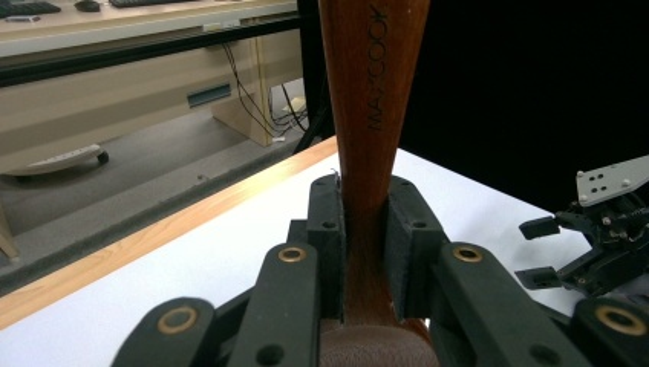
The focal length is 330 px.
The spot at pixel (103, 231) has a depth from the camera of 1.5 m.
Looking through the camera, the spot at pixel (126, 185) is about 1.8 m away.
The distance from the handle at (375, 92) to the spot at pixel (305, 26) is 1.5 m.
Along the camera's viewing axis, the spot at pixel (305, 26) is 1.4 m out.
The spot at pixel (427, 260) lies at a distance from the spot at pixel (103, 231) of about 1.7 m.
The 3D distance between the spot at pixel (481, 170) and the spot at pixel (533, 231) comes to 1.0 m.
In terms of distance to the camera, between the handle at (375, 92) and the spot at pixel (533, 231) the larger belongs to the spot at pixel (533, 231).
A string stretched from the spot at pixel (126, 185) to the spot at pixel (118, 231) would measure 0.4 m.
